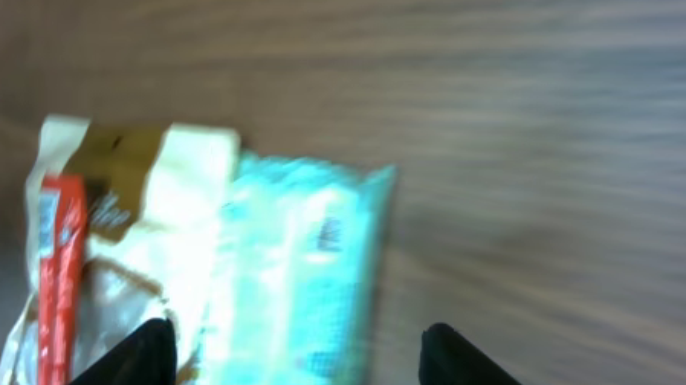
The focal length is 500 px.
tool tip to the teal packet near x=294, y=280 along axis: 10.0 centimetres
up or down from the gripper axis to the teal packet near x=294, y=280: down
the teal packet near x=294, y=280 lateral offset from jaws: left by 0.4 centimetres
